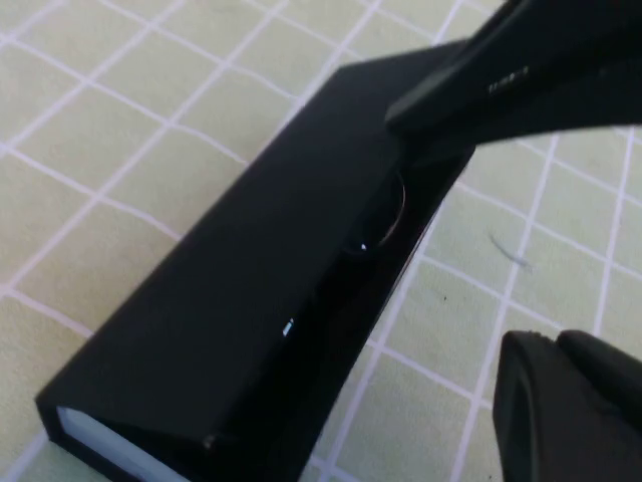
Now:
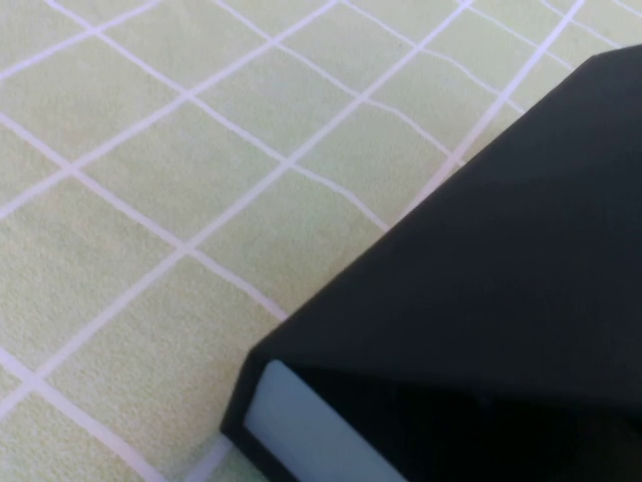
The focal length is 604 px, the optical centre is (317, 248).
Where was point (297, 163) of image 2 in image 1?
[106, 195]
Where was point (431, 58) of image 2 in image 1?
[237, 73]
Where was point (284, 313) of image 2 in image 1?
[88, 331]
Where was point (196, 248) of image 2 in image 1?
[13, 288]
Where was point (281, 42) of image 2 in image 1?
[94, 80]
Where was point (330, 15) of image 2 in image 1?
[142, 44]
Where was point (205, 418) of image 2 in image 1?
[21, 423]
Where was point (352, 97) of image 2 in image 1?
[160, 125]
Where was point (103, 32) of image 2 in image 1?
out of view
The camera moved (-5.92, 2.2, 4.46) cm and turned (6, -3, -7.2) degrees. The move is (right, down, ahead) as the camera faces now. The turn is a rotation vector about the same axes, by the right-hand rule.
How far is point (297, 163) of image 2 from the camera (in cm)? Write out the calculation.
In image 1: (106, 195)
Lens distortion: small
With the camera's turn undone = (106, 195) rotated by (-6, 3, 7.2) degrees = (146, 235)
Parallax in x = 146 - 297 = -151 px
Pixels from centre = 146 - 317 = -171 px
Depth = (focal length * move right - pixels from centre * move ahead) / parallax = (604 * (-5.92) - (-171) * 4.46) / (-151) = (-3575.68 - (-762.66)) / (-151) = -2813.02 / (-151) = 18.6 cm
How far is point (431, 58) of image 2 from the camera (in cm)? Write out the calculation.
In image 1: (237, 73)
Lens distortion: small
With the camera's turn undone = (237, 73) rotated by (-6, 3, 7.2) degrees = (288, 134)
Parallax in x = 288 - 431 = -143 px
Pixels from centre = 288 - 317 = -29 px
Depth = (focal length * move right - pixels from centre * move ahead) / parallax = (604 * (-5.92) - (-29) * 4.46) / (-143) = (-3575.68 - (-129.34)) / (-143) = -3446.34 / (-143) = 24.1 cm
